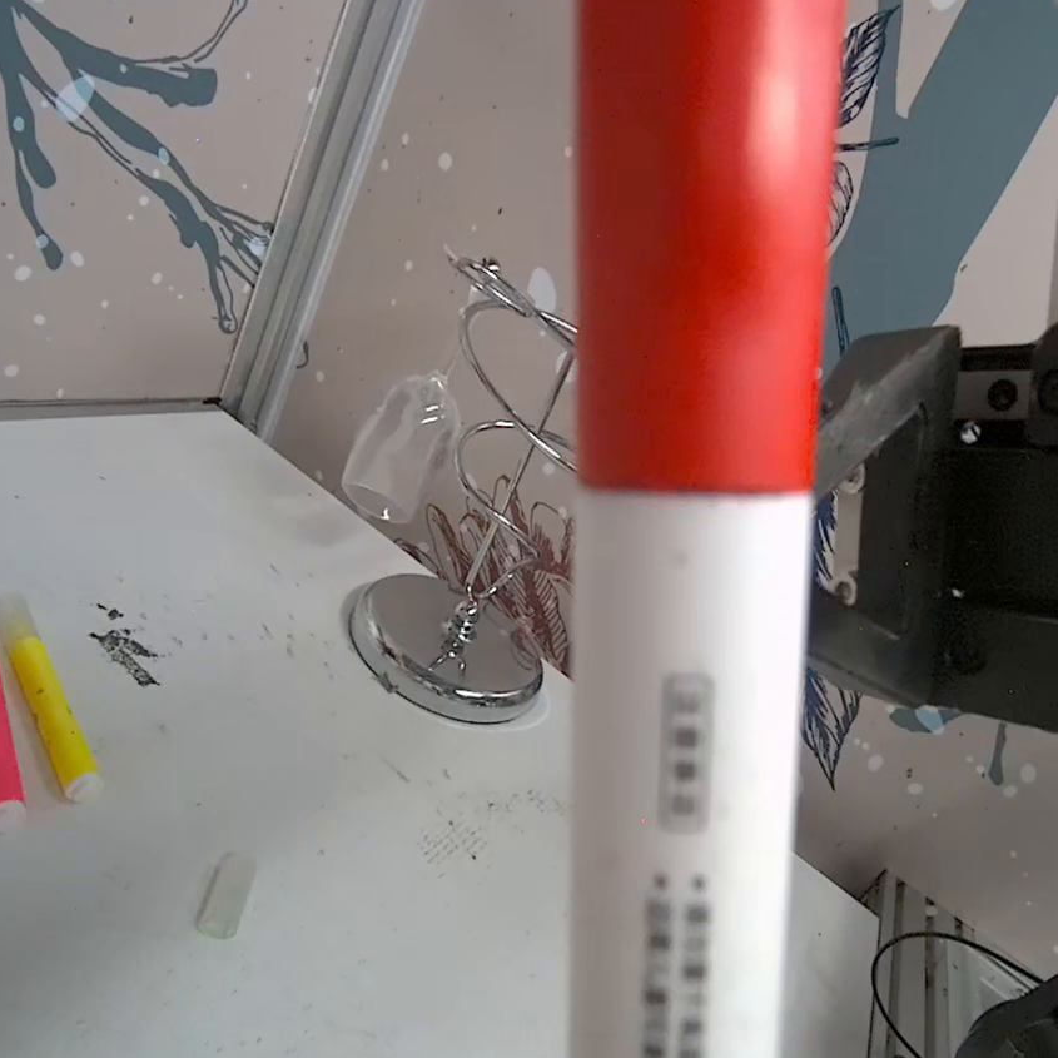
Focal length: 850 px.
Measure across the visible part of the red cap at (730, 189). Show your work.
Physical size ≈ 1.4 cm
Edge pixels: (579, 187), (828, 191)
Apparent size = sqrt((828 - 579)^2 + (191 - 187)^2) = 249 px
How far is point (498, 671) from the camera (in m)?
0.635
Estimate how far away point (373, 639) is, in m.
0.593
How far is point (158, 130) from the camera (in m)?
0.615
